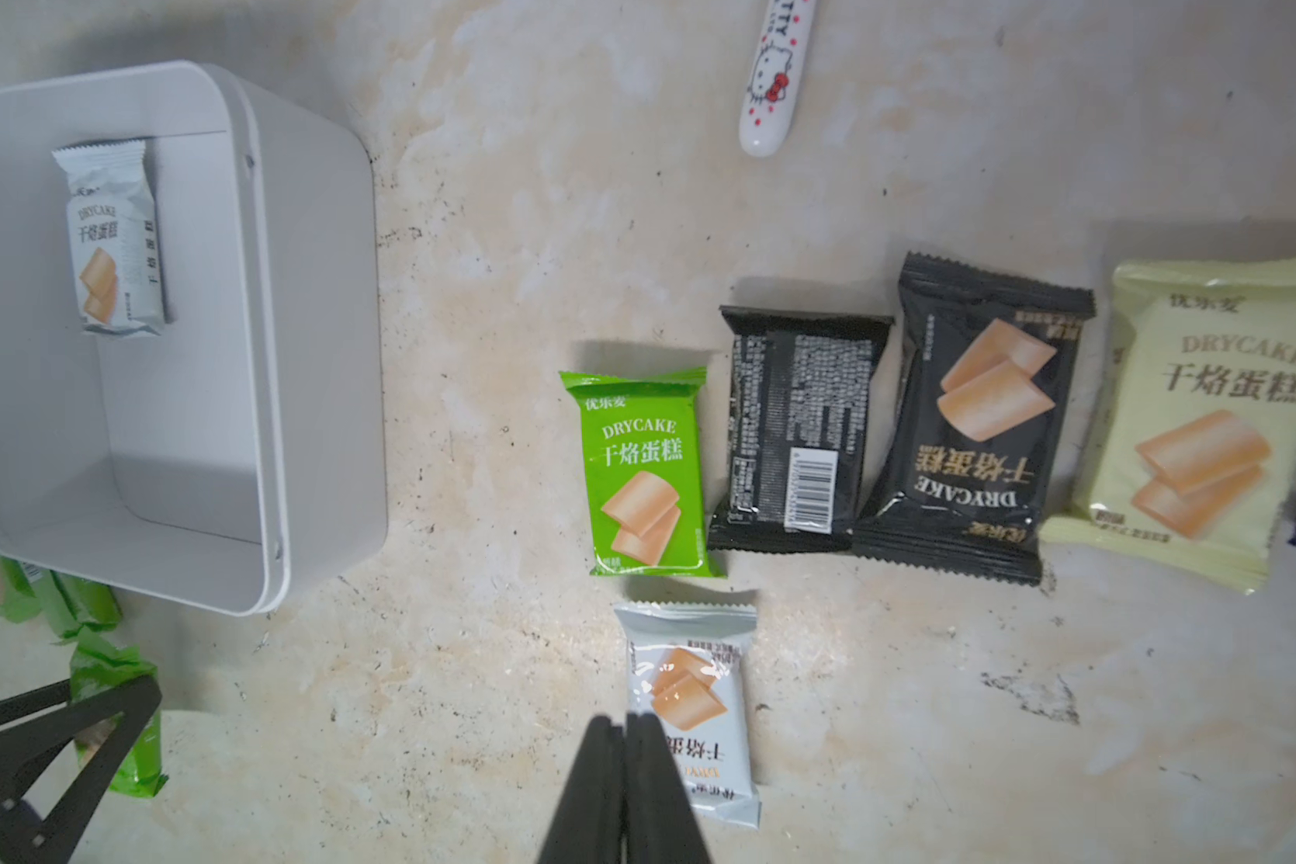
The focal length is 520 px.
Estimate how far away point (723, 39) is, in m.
0.172
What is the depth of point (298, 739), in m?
0.287
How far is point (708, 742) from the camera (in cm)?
19.8
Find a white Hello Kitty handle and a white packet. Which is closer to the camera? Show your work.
White Hello Kitty handle: pixel (768, 105), depth ≈ 16.1 cm
White packet: pixel (111, 206), depth ≈ 23.8 cm
Comparison: 16.1 < 23.8
Closer to the camera: white Hello Kitty handle
